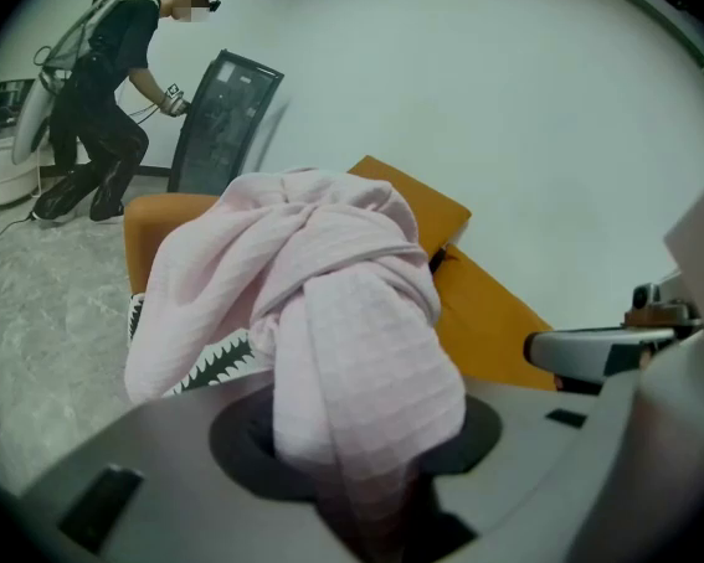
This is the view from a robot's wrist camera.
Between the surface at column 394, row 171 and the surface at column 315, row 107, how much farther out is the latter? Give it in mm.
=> 207
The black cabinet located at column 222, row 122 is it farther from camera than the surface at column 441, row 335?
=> Yep
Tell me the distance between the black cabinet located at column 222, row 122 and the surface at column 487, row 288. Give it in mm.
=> 1348
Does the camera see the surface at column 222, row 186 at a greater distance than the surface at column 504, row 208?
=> Yep
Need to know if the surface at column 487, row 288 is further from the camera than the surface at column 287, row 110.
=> Nope
